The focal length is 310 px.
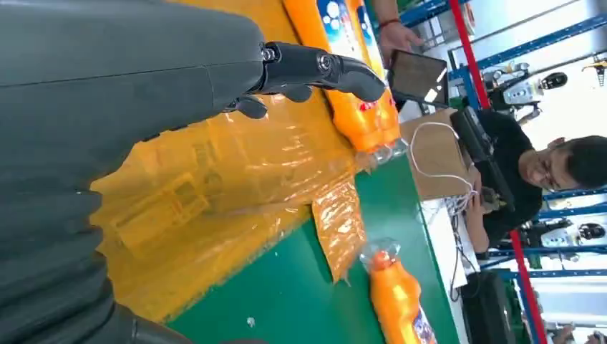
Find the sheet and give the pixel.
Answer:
(237,180)

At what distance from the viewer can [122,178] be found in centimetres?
23.1

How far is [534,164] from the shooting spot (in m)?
1.157

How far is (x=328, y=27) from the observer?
0.441 meters

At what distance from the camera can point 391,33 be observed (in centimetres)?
90.5

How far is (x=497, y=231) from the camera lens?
1.238m

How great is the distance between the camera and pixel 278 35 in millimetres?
441
